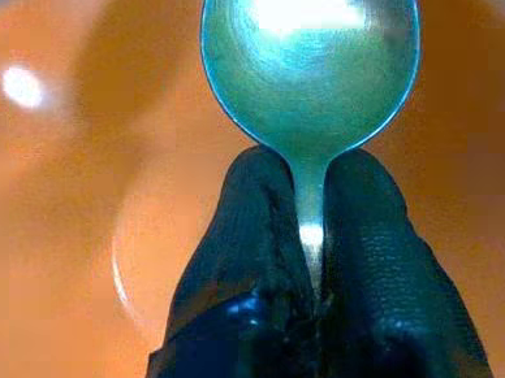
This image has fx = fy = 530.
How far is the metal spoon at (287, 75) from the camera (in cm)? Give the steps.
Real size ≈ 4.7 cm
Endpoints: (200, 38), (389, 119)
Apparent size = √((389 − 200)² + (119 − 38)²) = 206 px
Distance = focal length × real size / apparent size = 530 × 4.7 / 206 = 12.1 cm
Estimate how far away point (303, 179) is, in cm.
10.2
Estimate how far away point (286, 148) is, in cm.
11.0
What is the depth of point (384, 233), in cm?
7.0
